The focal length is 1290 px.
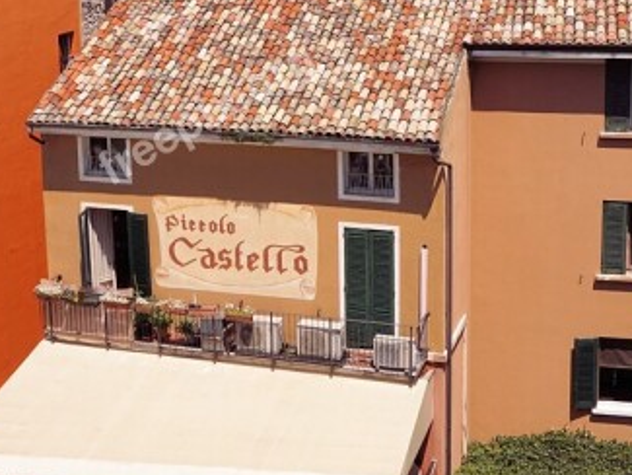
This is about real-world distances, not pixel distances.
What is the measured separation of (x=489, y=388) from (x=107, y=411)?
7467 millimetres

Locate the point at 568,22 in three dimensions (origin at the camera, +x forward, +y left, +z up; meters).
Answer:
(23.06, -4.50, 3.84)

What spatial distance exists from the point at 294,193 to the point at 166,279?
309cm

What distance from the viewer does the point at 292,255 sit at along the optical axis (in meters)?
22.9

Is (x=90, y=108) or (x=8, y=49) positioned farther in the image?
(x=8, y=49)

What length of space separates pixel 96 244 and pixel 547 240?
27.6ft

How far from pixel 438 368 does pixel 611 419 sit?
13.2ft

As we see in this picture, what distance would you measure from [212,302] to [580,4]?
8.59 metres

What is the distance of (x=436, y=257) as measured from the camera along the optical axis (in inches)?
876

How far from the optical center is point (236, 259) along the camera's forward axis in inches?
915

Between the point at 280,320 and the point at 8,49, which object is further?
the point at 8,49

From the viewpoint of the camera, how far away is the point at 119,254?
2466 centimetres

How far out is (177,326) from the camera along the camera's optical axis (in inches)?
929

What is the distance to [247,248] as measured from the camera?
23.1 meters

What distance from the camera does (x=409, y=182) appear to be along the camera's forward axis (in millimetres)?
21881

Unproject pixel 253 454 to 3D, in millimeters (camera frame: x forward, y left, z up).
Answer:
(20780, 1002, -3460)

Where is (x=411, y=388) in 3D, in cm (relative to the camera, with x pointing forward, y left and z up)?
(2212, -161, -255)

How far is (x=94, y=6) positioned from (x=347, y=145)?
13.8 meters

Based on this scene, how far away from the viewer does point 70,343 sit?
24164mm

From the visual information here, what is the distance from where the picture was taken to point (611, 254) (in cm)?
2376
